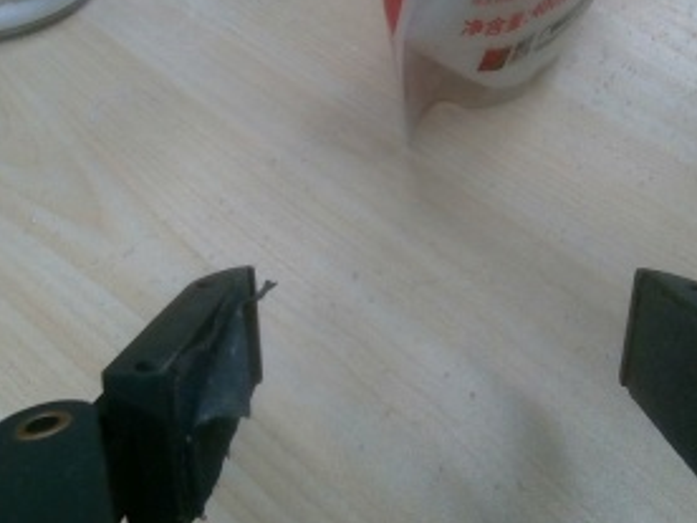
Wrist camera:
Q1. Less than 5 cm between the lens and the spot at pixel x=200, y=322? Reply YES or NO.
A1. NO

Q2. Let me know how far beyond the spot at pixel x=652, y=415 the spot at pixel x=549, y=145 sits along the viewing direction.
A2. 8.3 cm

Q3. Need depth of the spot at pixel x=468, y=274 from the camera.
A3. 14.7 cm

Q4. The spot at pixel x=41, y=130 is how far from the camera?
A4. 17.2 cm

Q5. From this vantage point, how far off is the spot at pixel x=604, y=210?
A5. 15.7 cm

